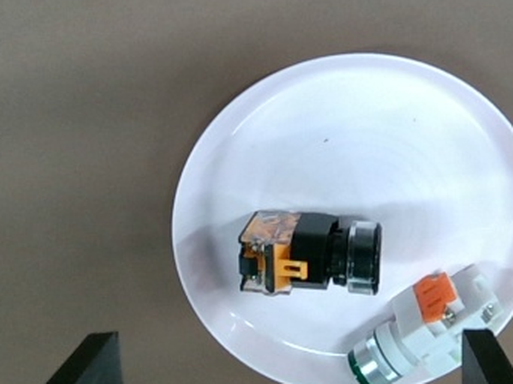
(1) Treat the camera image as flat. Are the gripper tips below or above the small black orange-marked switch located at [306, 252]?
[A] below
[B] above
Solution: [A] below
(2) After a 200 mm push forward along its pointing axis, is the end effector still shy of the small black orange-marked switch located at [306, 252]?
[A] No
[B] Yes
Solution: [A] No
